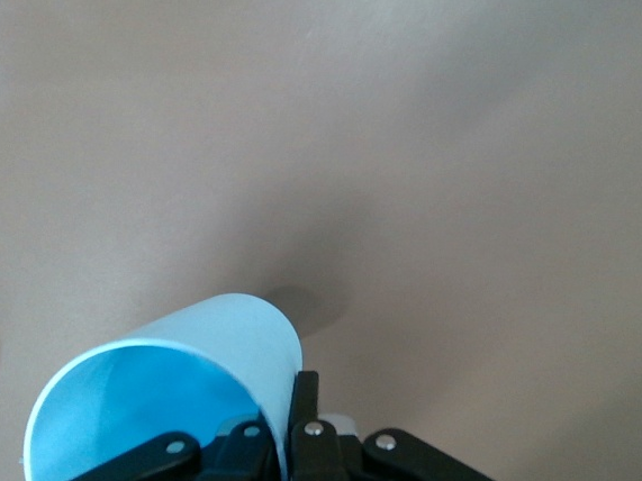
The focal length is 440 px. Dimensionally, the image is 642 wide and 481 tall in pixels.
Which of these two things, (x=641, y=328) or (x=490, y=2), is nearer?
(x=490, y=2)

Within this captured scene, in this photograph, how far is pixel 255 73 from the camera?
16.14 inches

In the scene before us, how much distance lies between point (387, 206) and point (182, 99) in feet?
0.745

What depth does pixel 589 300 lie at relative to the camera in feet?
1.541

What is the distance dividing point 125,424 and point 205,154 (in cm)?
31.5

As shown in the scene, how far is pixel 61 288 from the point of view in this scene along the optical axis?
47.3cm

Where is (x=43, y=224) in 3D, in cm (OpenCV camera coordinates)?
(-29.1, -1.7, 45.4)

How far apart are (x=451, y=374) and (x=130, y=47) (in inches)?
18.85

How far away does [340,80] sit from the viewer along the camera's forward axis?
1.346ft

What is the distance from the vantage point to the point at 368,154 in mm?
430

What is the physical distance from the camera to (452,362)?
1.621ft

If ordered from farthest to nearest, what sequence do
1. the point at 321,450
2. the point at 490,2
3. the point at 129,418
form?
1. the point at 490,2
2. the point at 129,418
3. the point at 321,450

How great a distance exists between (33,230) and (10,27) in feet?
0.647

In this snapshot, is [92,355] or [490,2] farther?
[490,2]

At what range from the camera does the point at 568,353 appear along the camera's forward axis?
1.601 feet

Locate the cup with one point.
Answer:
(173,355)

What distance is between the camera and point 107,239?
0.458 meters

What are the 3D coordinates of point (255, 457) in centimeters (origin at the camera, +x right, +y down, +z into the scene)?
(-1.6, 5.3, 10.6)
